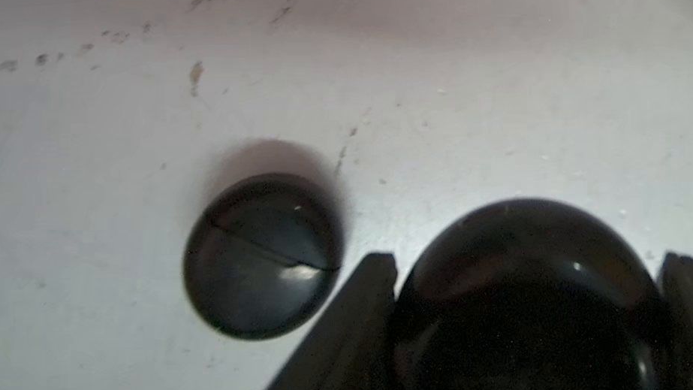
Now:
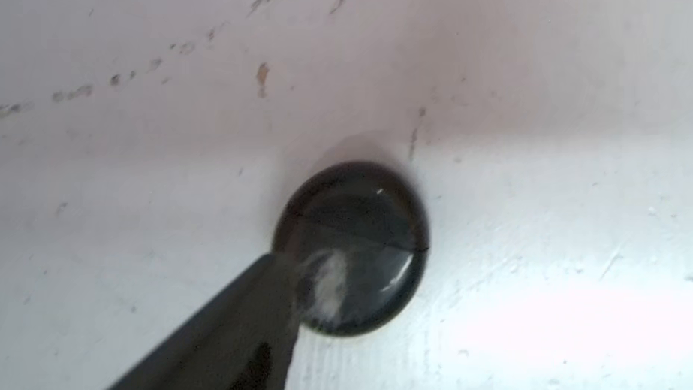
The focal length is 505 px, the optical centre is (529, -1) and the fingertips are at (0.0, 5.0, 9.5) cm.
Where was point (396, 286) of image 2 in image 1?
[302, 301]
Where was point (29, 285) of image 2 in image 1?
out of view
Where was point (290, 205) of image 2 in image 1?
[211, 207]
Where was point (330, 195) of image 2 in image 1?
[249, 207]
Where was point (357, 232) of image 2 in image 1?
[270, 247]
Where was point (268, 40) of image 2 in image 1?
[205, 40]
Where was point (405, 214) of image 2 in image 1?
[322, 233]
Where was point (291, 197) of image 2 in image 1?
[214, 199]
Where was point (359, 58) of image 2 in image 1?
[296, 70]
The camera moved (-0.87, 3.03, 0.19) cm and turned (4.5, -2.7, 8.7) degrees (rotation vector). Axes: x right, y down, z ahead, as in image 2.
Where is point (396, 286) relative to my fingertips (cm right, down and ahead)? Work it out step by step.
Same point in image 1: (302, 301)
Lens distortion: small
With the camera's turn undone = (302, 301) rotated by (-4.5, 2.7, -8.7) degrees = (371, 382)
Parallax in y = 382 − 286 = 96 px
Pixels from centre = 382 − (-1) = 383 px
Depth = (focal length × move down − pixels from centre × move ahead) / parallax = (505 × 3.03 − 383 × 0.19) / 96 = (1530.15 − 72.77) / 96 = 1457.38 / 96 = 15.2 cm
Right of the camera ≈ -4.0 cm
Down from the camera ≈ 8.1 cm
Offset = (right, down, depth) − fingertips = (-4.0, 8.1, 15.2) − (0.0, 5.0, 9.5) = (-4.0, 3.1, 5.7) cm
If I closed now, would that point be between the fingertips? no
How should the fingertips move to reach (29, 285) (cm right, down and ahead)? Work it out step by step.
Same point in image 1: out of view, so can't triangulate
Depth ≈ 16.0 cm
Right of the camera ≈ -15.9 cm
Down from the camera ≈ 8.5 cm
Offset = (right, down, depth) − fingertips = (-15.9, 8.5, 16.0) − (0.0, 5.0, 9.5) = (-15.9, 3.5, 6.5) cm
If I closed now, would that point be between the fingertips? no
